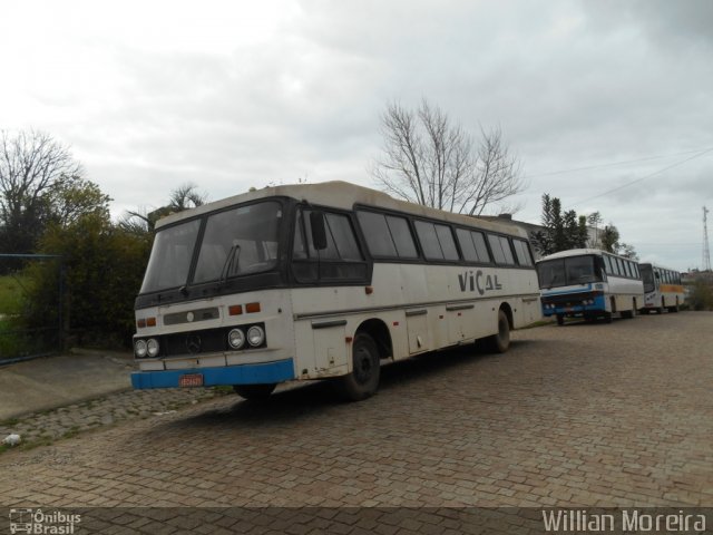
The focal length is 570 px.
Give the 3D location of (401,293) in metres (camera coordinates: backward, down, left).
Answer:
(-8.63, 0.40, -0.69)

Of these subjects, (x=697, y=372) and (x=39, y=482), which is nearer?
(x=39, y=482)

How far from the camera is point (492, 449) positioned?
5.14 meters

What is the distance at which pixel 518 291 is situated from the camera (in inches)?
553

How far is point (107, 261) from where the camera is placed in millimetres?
11703

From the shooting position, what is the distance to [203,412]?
7.89 meters

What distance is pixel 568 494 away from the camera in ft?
13.2

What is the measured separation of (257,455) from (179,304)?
2.20 meters

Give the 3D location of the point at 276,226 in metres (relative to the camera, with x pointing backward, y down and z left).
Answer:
(-6.49, -0.47, 0.91)

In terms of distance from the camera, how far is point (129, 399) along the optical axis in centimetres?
898

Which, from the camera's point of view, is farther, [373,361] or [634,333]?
[634,333]

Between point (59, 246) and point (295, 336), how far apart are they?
7.34 meters

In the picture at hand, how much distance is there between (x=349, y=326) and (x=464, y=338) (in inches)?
160

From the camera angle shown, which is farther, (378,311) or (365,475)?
(378,311)

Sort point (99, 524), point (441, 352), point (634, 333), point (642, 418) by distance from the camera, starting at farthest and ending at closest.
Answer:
1. point (634, 333)
2. point (441, 352)
3. point (642, 418)
4. point (99, 524)

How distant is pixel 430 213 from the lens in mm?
10375

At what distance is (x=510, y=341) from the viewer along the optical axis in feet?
53.1

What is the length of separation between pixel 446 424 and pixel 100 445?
3854mm

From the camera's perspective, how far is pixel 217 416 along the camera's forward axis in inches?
295

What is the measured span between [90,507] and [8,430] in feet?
12.2

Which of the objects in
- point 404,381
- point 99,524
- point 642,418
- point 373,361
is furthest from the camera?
point 404,381

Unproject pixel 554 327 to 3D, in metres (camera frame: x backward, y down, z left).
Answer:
(-23.19, 2.44, -8.09)

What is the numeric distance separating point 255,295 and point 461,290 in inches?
220
